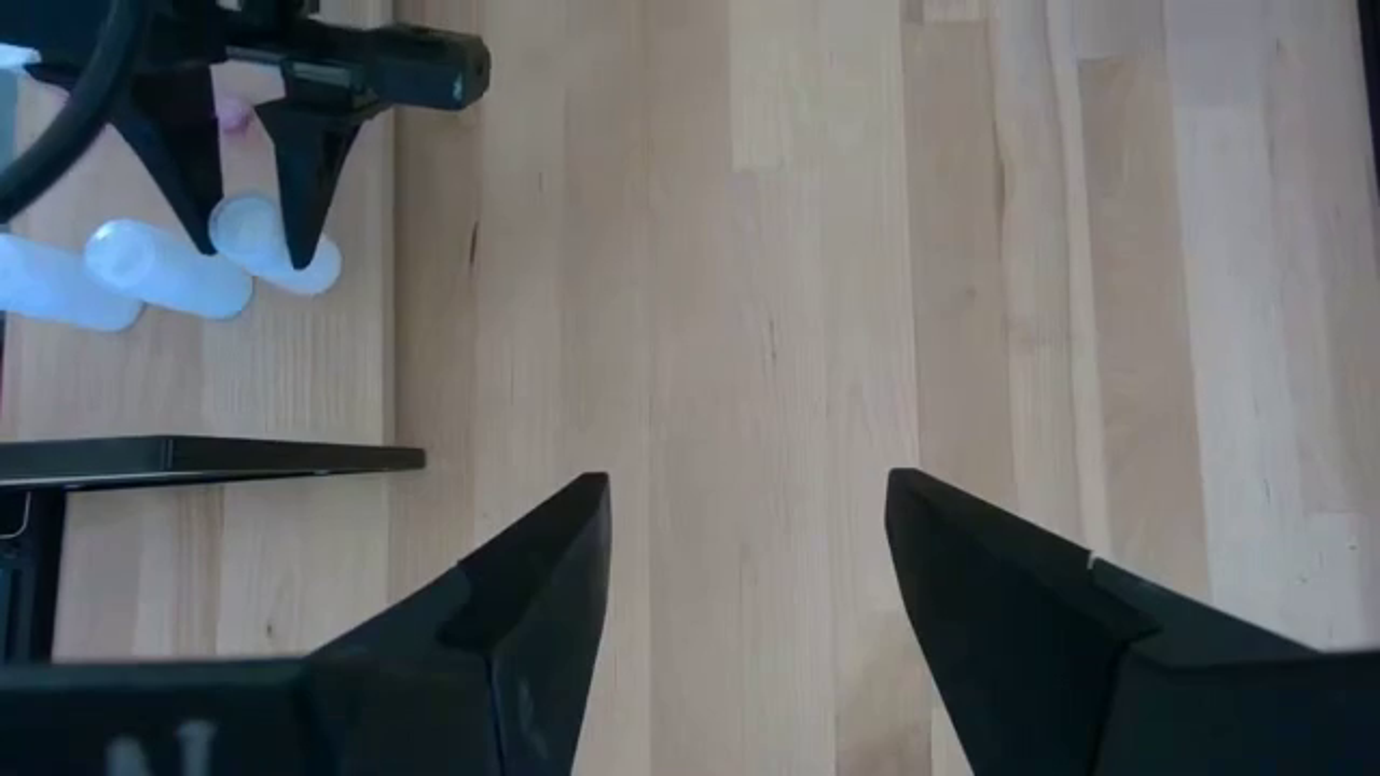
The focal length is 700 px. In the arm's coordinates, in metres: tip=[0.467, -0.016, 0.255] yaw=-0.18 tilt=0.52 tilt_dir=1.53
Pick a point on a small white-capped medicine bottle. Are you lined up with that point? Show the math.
Small white-capped medicine bottle: pixel (246, 216)
Going straight down, the gripper lands at: (748, 498)
Offset right in the image ~ -0.202 m
Offset up in the image ~ 0.113 m
Image right, in the arm's axes = (cos(yaw), sin(yaw)) = (cos(-0.18), sin(-0.18)) = (0.984, -0.179)
Image up, in the arm's axes = (-sin(yaw), cos(yaw)) = (0.179, 0.984)
Move = offset right * image right + offset up * image up = -0.202 * (0.984, -0.179) + 0.113 * (0.179, 0.984) = (-0.179, 0.147) m
Goal = tip + move = (0.467, -0.016) + (-0.179, 0.147) = (0.288, 0.131) m
Distance to move = sqrt((-0.179)**2 + 0.147**2) = 0.232 m
Lined up (within 0.02 m)? 0.232 >= 0.02, so no
